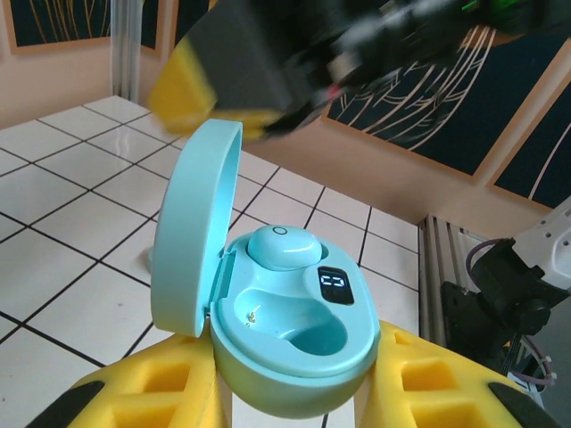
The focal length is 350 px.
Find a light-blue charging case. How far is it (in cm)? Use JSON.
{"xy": [296, 351], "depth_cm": 6.8}
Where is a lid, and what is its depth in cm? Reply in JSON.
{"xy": [191, 234], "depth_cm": 6.5}
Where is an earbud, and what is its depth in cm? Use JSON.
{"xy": [282, 249], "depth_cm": 9.2}
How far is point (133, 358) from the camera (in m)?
0.070
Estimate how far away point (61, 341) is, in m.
0.328
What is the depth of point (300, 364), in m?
0.066
